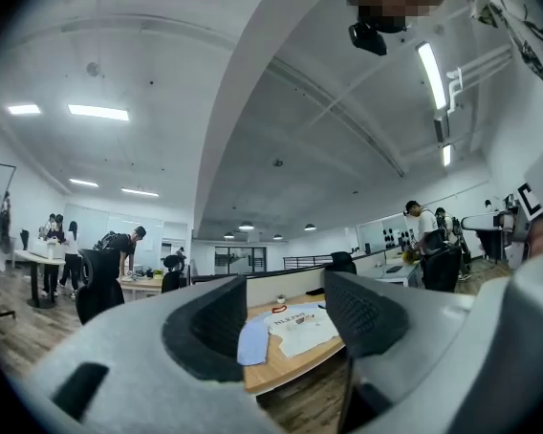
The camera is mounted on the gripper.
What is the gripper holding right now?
The gripper isn't holding anything.

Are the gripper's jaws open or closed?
Open

What is the distance between the camera and the point at column 249, row 108? Answer in a sentence.
The point at column 249, row 108 sits about 2.08m away.

Where along the depth axis is the point at column 231, row 148, counting from the camera? Tell me briefly.
Estimated at 2.95m.

the depth at the point at column 355, row 292? Answer in a sentence.
The camera is 0.07m from the point at column 355, row 292.

How far back is the point at column 207, row 226 relative to the shirt at column 302, row 329, as seen by the camera? Tell me briefly.
Roughly 5.25m.

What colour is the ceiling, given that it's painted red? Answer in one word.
White

